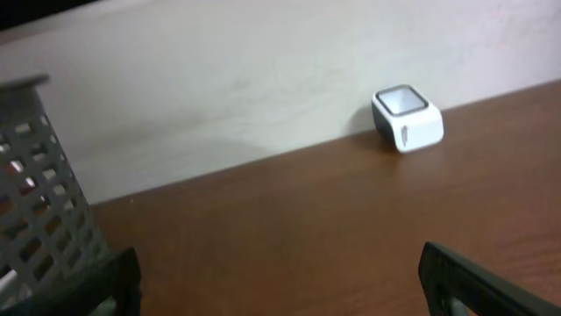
How far apart are the spot at 522,139 and the spot at 47,187 in real space, point to point? I need it in centimetres. Answer in a sentence.
The distance of the spot at 522,139 from the spot at 47,187 is about 66.0 cm.

Which is further into the scene, the spot at 545,105 or the spot at 443,282? Answer in a sentence.
In terms of distance to the camera, between the spot at 545,105 and the spot at 443,282 the larger belongs to the spot at 545,105.

Which is farther from the spot the photo was taken from, the spot at 190,300 or the spot at 549,140? Answer in a sentence.
As for the spot at 190,300 and the spot at 549,140, the farther away is the spot at 549,140.

